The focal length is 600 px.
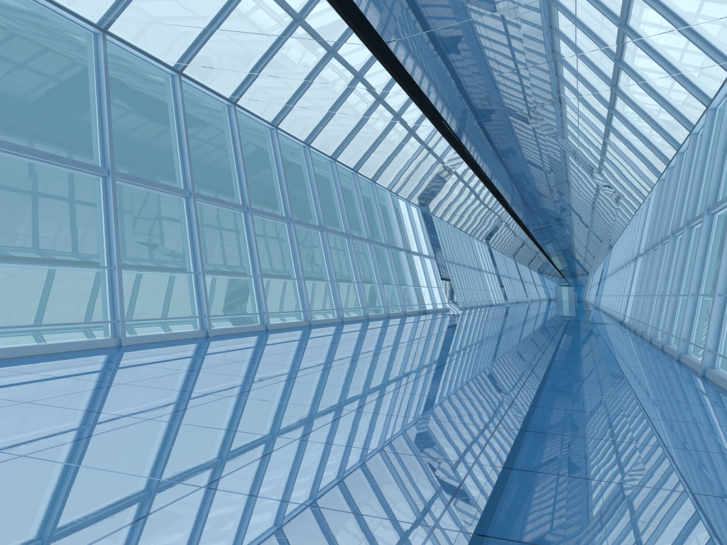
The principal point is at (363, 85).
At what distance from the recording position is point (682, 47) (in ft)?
28.0

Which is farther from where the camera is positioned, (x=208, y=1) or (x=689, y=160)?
(x=689, y=160)

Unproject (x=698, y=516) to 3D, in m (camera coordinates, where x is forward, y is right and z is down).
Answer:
(2.50, 1.39, 1.79)

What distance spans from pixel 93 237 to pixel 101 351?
137 ft

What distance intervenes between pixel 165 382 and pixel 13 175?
5099 cm

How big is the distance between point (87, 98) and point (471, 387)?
163 ft

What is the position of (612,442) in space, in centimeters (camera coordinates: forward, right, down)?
(371, 153, 220)

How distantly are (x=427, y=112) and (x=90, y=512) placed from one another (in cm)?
832

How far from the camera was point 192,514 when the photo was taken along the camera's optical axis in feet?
7.48

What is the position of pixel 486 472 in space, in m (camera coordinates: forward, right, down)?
(2.97, 0.61, 1.91)

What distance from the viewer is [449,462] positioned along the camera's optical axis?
3121 millimetres

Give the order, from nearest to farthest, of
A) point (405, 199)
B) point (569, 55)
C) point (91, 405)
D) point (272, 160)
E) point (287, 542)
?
point (287, 542) → point (91, 405) → point (569, 55) → point (405, 199) → point (272, 160)

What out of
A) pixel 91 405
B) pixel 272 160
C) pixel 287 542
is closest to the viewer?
pixel 287 542

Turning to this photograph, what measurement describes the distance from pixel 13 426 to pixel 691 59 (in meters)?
9.26

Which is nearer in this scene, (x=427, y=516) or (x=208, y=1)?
(x=427, y=516)

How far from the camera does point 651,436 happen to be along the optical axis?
12.9ft

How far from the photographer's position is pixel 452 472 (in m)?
2.94

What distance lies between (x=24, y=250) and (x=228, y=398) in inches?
1944

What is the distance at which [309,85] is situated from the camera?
976 cm

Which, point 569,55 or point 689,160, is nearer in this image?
point 569,55

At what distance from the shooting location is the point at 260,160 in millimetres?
39962

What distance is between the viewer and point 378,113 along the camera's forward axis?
10.6 meters

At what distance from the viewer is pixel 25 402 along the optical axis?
4.07 m
